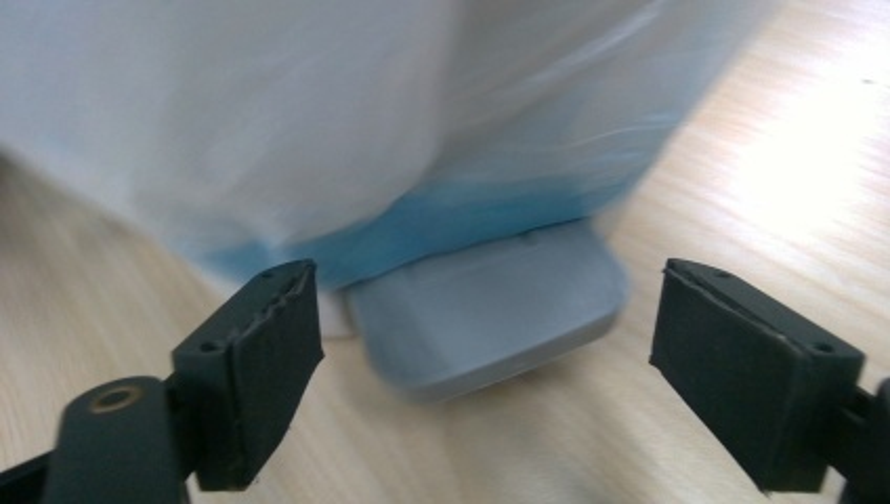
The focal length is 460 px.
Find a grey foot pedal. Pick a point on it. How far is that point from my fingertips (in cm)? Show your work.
Where the fingertips would meet: pixel (480, 278), depth ≈ 11.2 cm
Grey foot pedal: pixel (488, 309), depth ≈ 11.1 cm
Ahead = object depth − fingertip depth = 11.1 − 11.2 = -0.1 cm
Right of the fingertips ≈ 0.2 cm
Down from the fingertips ≈ 0.8 cm
Straight-line distance = √(ahead² + right² + down²) = √((-0.1)² + 0.2² + 0.8²) = 0.8 cm
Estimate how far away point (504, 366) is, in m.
0.099
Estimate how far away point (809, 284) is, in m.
0.143
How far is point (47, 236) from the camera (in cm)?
18.8
